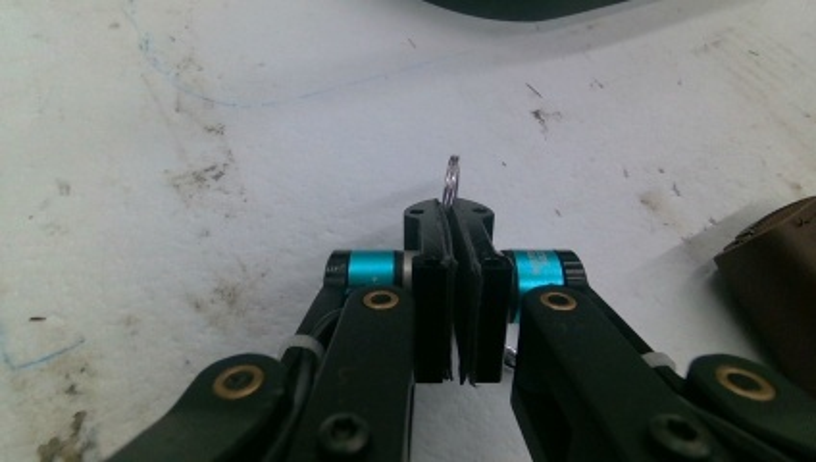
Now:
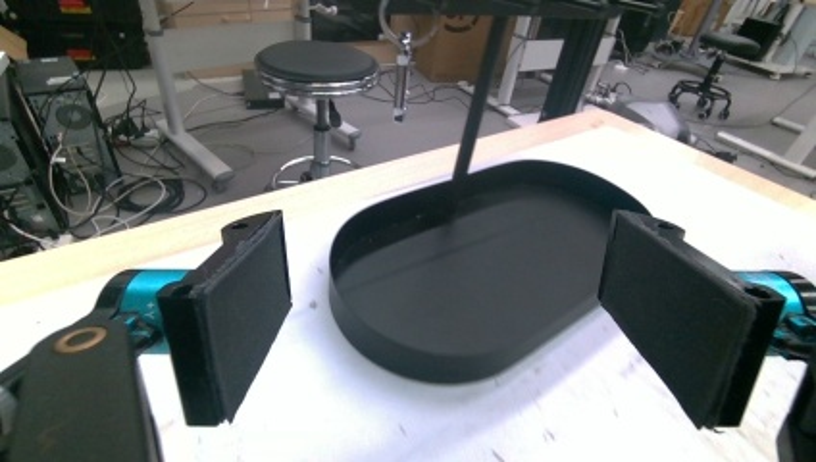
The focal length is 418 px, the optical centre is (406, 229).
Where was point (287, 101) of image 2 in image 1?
out of view
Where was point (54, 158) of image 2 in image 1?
out of view
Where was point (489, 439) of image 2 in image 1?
[524, 73]
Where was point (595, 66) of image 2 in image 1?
out of view
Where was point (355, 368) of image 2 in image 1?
out of view
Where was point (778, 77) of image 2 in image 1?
out of view
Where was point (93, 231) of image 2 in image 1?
out of view
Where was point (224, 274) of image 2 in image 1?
on the gripper
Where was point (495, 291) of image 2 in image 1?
out of view
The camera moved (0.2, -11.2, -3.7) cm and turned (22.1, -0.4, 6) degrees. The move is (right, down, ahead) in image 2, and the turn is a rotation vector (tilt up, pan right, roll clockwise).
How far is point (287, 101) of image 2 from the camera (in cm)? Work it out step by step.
Same point in image 1: out of view, so can't triangulate
Estimated depth ≈ 196.3 cm
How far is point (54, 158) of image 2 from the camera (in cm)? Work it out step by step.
Same point in image 1: out of view, so can't triangulate
Estimated depth ≈ 113.6 cm
